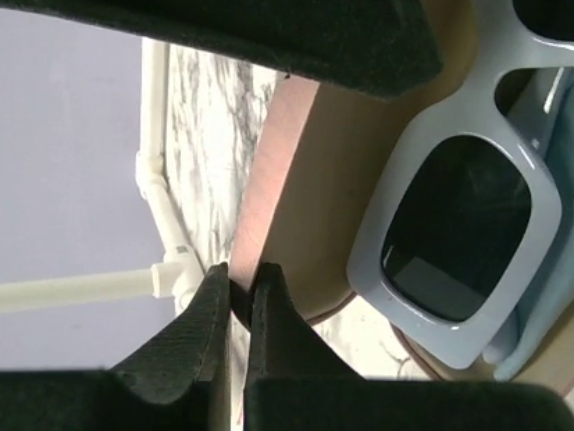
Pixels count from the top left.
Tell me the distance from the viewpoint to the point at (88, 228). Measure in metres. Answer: 0.682
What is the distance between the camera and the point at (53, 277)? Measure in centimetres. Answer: 67.3
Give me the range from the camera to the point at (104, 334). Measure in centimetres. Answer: 70.8
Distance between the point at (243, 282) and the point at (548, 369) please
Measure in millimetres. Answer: 88
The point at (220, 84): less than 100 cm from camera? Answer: Yes
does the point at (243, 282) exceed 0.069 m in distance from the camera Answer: Yes
